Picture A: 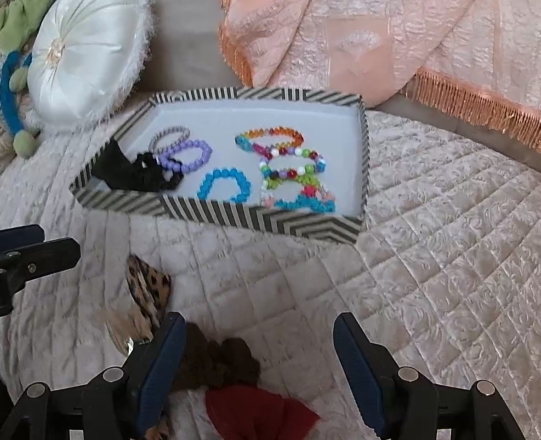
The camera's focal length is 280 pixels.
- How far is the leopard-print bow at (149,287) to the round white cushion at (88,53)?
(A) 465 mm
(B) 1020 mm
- A
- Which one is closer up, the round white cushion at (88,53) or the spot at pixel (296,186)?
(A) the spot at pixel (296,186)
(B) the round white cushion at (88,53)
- A
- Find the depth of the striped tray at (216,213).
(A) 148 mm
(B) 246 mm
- B
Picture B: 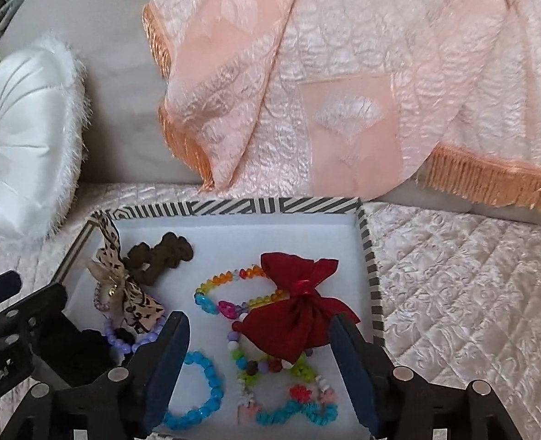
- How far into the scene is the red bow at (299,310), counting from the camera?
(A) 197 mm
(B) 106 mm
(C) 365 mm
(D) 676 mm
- A
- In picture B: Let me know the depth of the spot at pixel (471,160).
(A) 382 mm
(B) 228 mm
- B
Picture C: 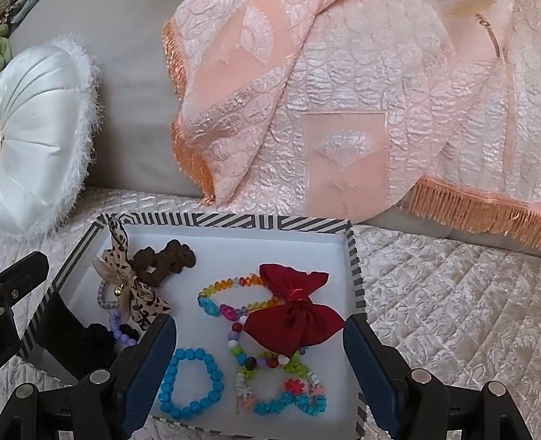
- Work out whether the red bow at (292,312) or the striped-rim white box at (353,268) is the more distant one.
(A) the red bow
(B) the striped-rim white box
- B
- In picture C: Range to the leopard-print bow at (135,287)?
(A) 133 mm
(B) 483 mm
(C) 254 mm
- C
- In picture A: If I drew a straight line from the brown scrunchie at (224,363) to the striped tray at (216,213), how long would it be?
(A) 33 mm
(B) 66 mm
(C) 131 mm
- C
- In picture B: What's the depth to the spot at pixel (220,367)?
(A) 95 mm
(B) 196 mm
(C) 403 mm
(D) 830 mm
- B
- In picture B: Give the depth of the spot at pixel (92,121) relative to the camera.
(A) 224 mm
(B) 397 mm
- B
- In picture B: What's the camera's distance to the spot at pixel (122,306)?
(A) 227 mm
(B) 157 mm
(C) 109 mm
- A
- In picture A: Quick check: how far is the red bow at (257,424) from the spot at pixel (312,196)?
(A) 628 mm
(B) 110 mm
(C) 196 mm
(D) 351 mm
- C
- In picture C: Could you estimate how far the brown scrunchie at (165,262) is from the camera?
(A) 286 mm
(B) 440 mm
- A
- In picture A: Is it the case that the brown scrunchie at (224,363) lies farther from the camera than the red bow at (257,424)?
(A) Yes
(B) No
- A
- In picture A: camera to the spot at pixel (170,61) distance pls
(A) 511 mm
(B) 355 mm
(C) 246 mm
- A
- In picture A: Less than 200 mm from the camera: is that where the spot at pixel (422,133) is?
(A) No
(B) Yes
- A
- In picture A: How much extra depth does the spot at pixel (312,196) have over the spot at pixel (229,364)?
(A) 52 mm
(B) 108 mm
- B
